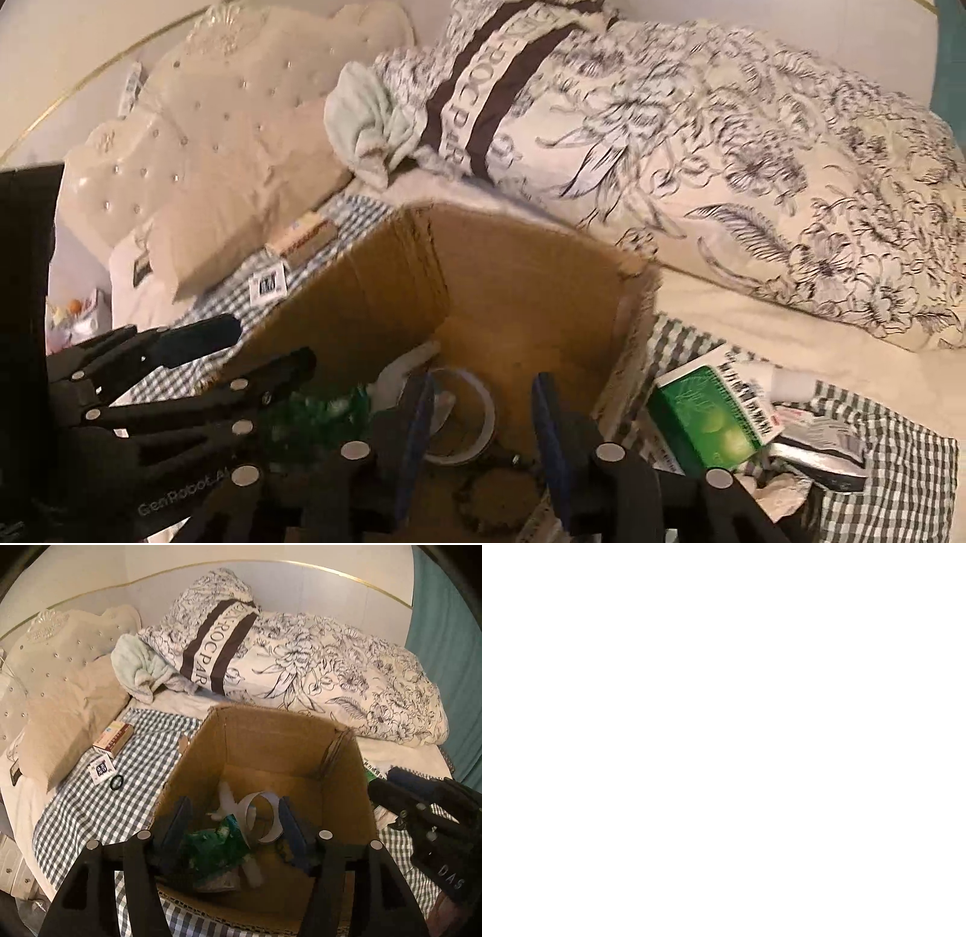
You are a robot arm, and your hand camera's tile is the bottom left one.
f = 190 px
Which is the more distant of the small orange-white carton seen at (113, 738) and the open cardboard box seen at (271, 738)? the small orange-white carton
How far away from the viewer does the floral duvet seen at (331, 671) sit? roughly 15.9 in
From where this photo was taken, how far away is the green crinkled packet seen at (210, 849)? roughly 7.5 in
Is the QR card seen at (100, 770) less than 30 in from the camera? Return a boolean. true
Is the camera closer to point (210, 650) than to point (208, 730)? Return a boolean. false
